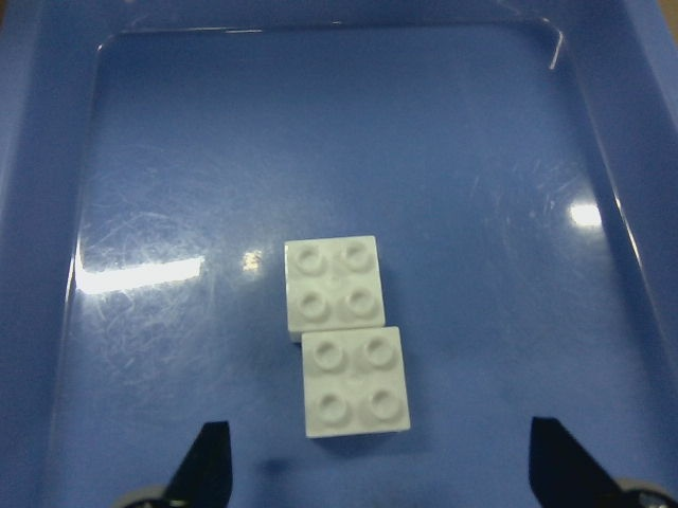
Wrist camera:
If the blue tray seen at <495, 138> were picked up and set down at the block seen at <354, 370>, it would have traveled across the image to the left.
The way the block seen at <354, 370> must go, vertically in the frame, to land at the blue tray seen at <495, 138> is up.
